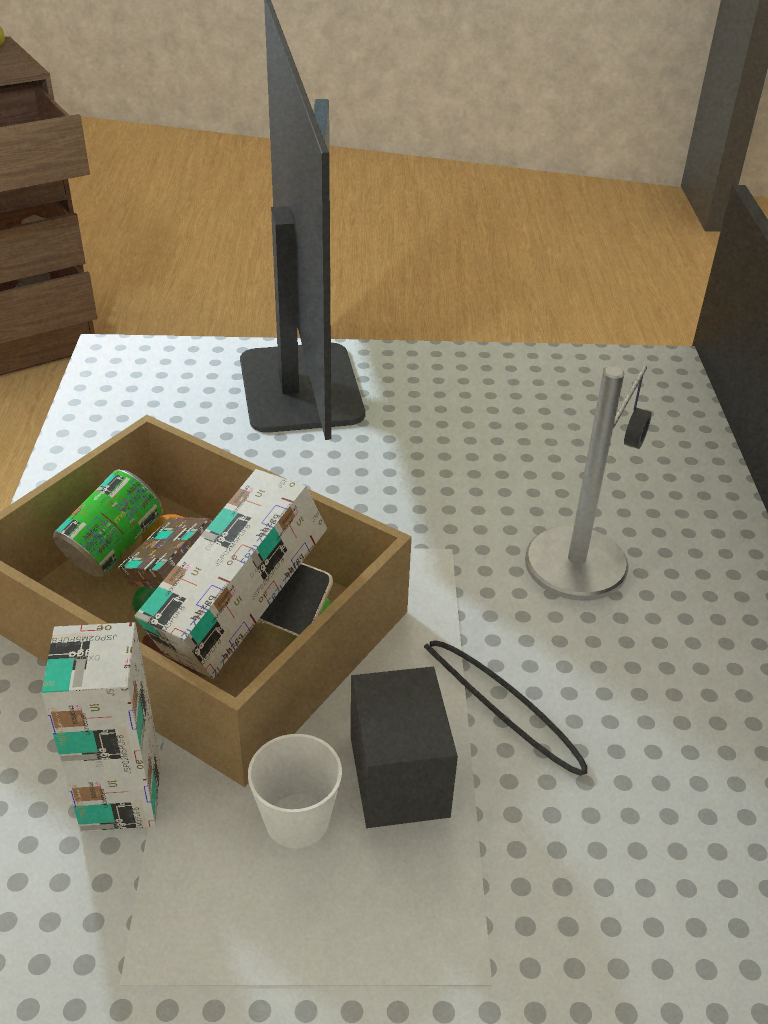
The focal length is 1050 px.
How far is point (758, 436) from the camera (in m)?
1.447
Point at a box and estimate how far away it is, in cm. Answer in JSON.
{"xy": [232, 572], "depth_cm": 105.4}
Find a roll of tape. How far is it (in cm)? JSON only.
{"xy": [637, 428], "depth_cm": 133.1}
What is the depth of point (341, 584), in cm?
127.7
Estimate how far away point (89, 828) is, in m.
1.011
